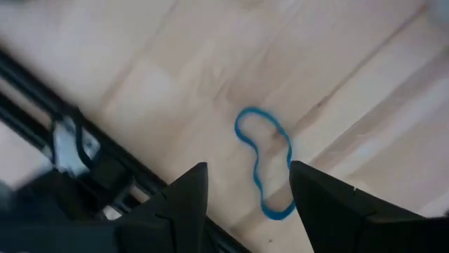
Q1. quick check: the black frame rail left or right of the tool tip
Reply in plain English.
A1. Left, judging by the image.

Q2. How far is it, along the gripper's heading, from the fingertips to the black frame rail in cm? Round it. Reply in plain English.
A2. The black frame rail: 17 centimeters.

